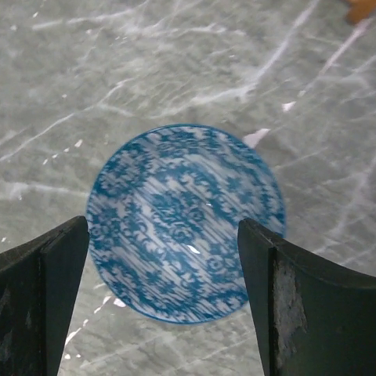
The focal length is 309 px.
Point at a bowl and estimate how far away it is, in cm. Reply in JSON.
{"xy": [162, 230], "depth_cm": 22.8}
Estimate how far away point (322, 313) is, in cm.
6.9
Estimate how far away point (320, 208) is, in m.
0.233
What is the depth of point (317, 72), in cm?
23.4
